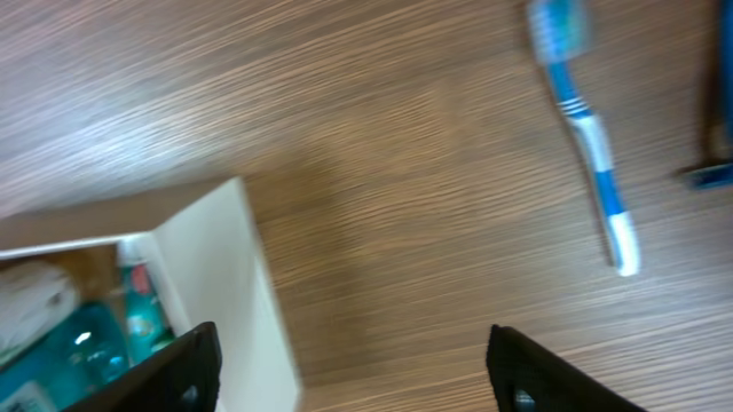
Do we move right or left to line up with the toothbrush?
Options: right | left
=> right
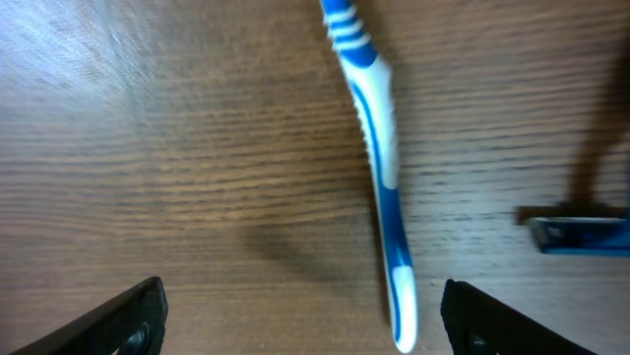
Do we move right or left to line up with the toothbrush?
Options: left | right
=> right
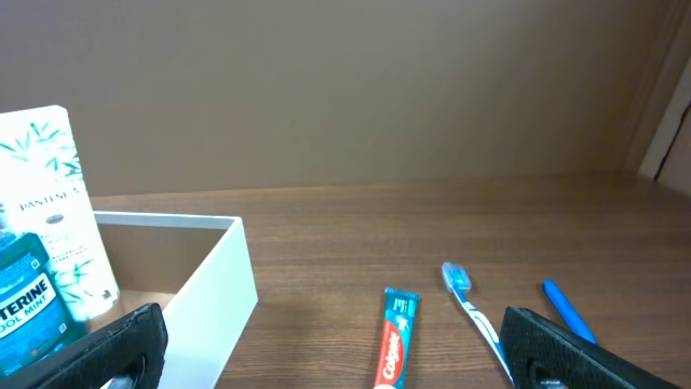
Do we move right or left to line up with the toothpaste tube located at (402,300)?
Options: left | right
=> right
